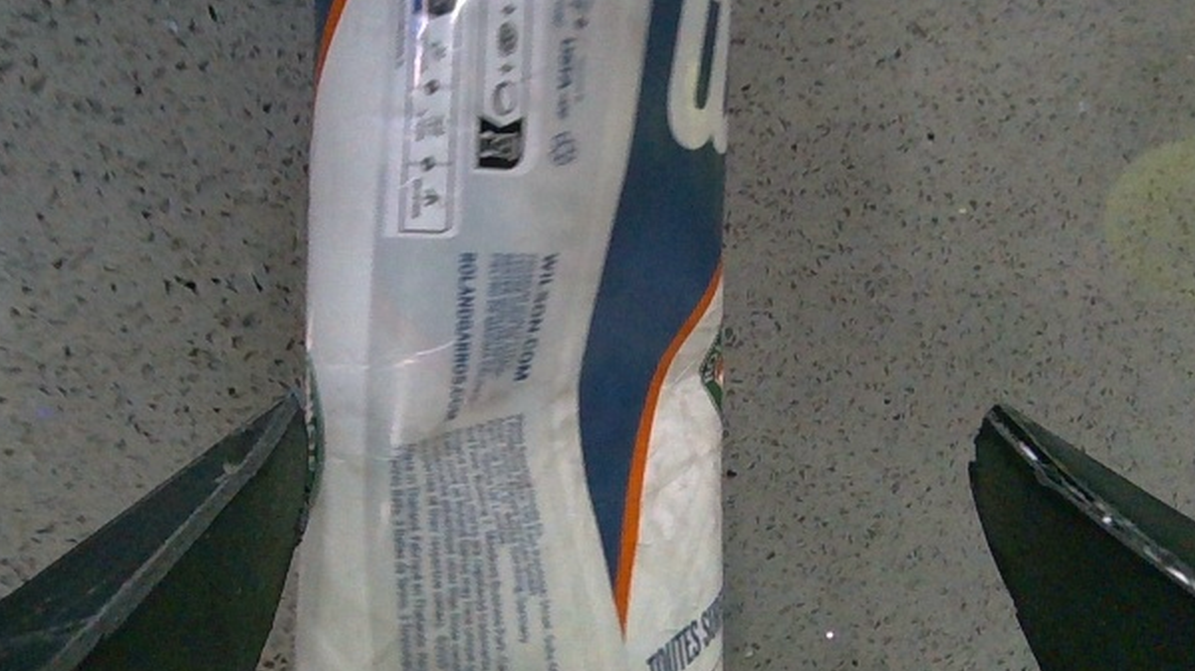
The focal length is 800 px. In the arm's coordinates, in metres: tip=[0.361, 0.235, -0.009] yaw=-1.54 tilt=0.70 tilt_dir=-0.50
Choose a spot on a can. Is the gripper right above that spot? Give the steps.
Can: at (512, 546)
Spot straight below the gripper: (601, 416)
Gap right in the image ≈ -0.013 m
Gap up in the image ≈ -0.017 m
Image right, in the arm's axes = (cos(yaw), sin(yaw)) = (cos(-1.54), sin(-1.54)) = (0.031, -1.000)
Image up, in the arm's axes = (-sin(yaw), cos(yaw)) = (1.000, 0.031)
Move = gap right × image right + gap up × image up = -0.013 × (0.031, -1.000) + (-0.017) × (1.000, 0.031) = (-0.017, 0.012) m
Target = tip + move = (0.361, 0.235) + (-0.017, 0.012) = (0.344, 0.247) m
Distance to move = √((-0.017)² + 0.012²) = 0.021 m
Lined up (within 0.02 m)? 0.021 ≥ 0.02, so no
